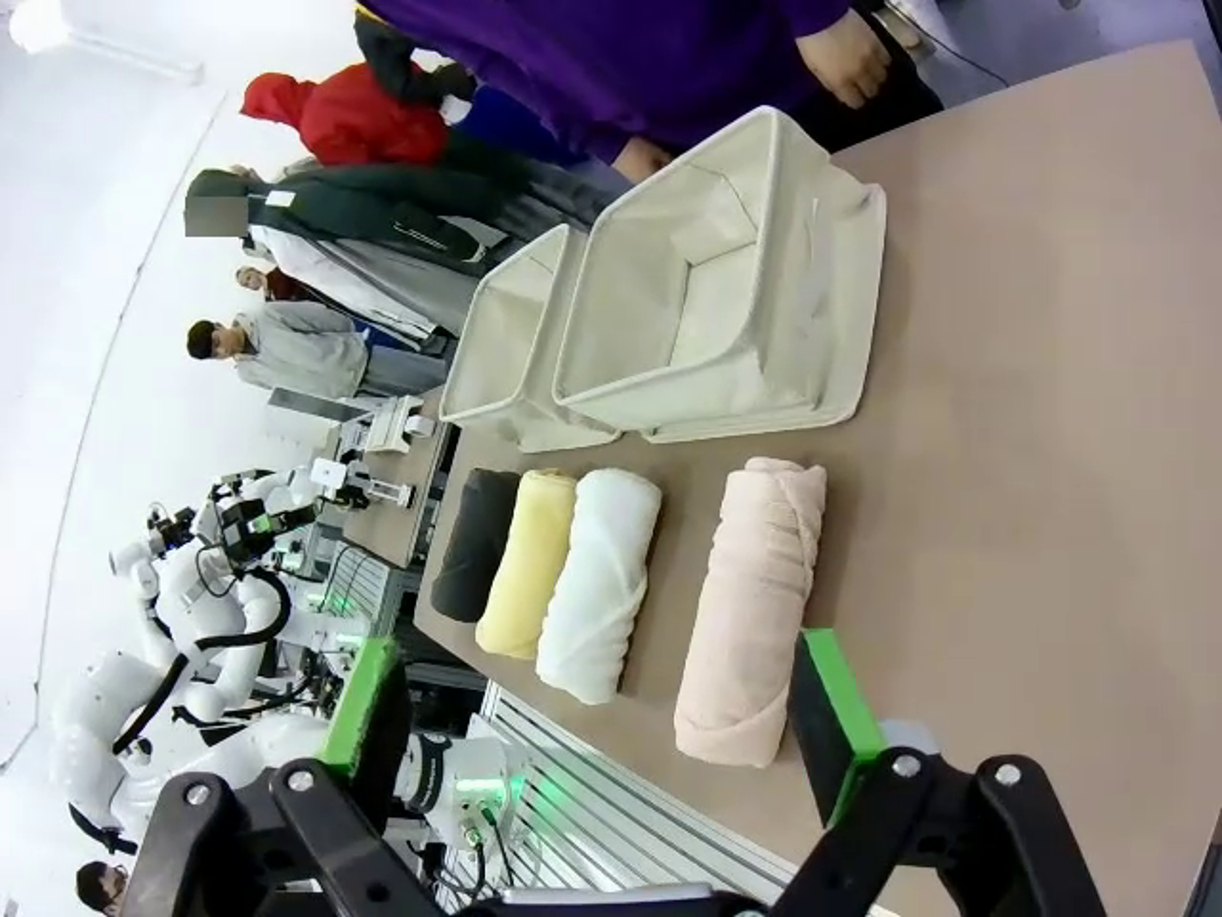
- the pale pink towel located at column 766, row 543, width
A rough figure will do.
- About 7 centimeters, judging by the image.
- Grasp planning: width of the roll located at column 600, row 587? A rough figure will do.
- It measures about 8 centimeters.
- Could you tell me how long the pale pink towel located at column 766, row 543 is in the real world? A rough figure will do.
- Around 21 centimeters, longest side.
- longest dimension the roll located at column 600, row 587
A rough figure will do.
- Best guess, 21 centimeters.
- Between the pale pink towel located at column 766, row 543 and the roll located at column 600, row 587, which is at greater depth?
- the roll
